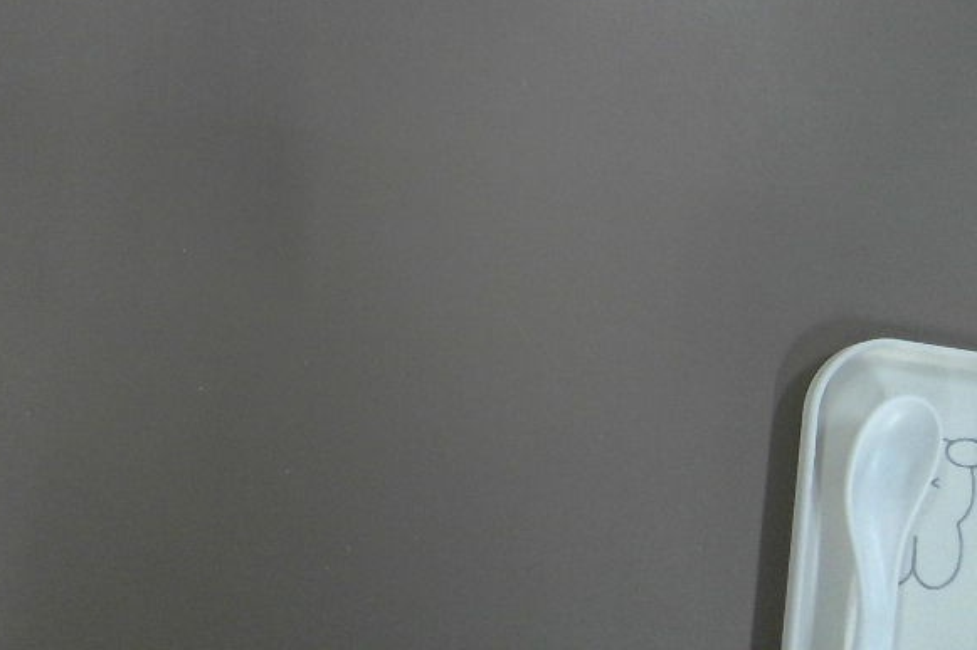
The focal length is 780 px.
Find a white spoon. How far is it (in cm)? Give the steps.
Position in the image: (897, 447)
Edges: (857, 608), (908, 396)
Span in pixels = √((908 - 857)² + (608 - 396)²) = 218 px
Physical span ≈ 8.4 cm
Distance from the camera = focal length · physical span / span in pixels = 780 · 8.4 / 218 = 30.1 cm
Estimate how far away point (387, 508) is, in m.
0.29
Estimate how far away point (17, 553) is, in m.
0.28
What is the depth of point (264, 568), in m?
0.29
